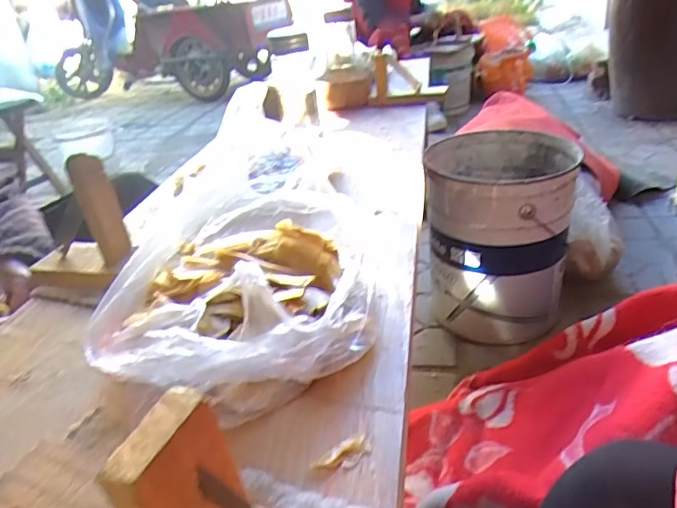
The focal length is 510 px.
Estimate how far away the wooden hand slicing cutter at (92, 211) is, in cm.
51.8
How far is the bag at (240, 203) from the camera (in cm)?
42.1
